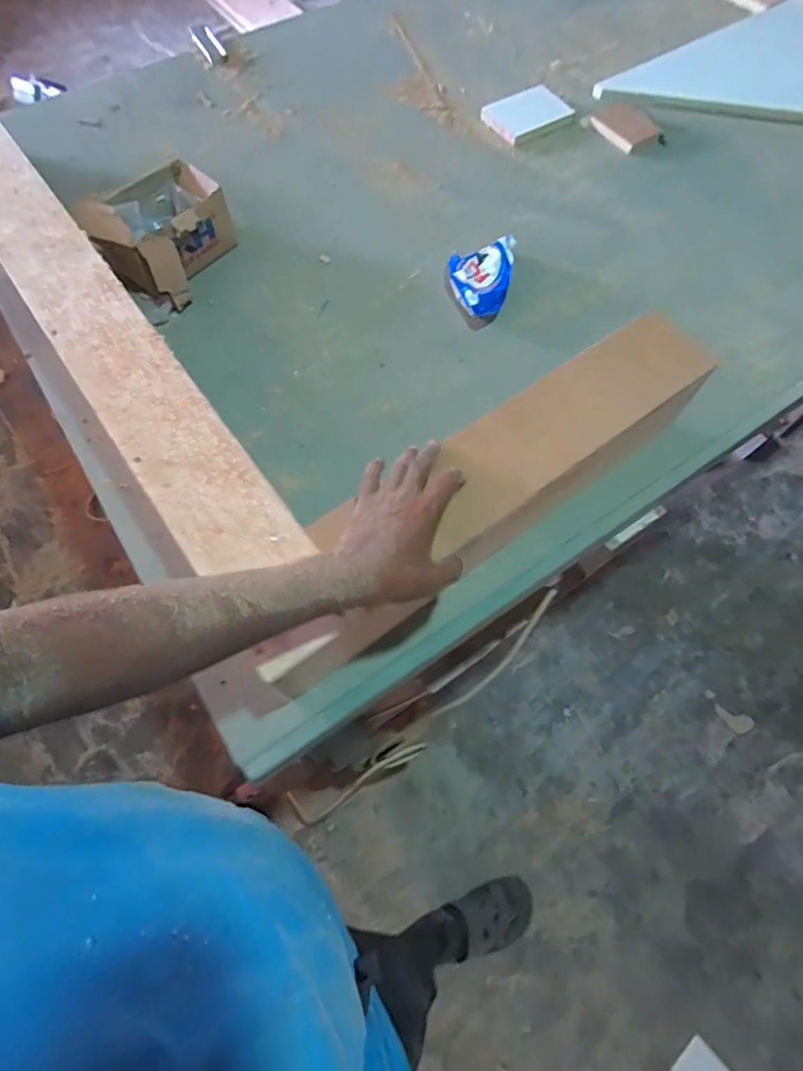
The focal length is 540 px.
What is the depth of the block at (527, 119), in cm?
97.2
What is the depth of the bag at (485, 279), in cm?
78.6
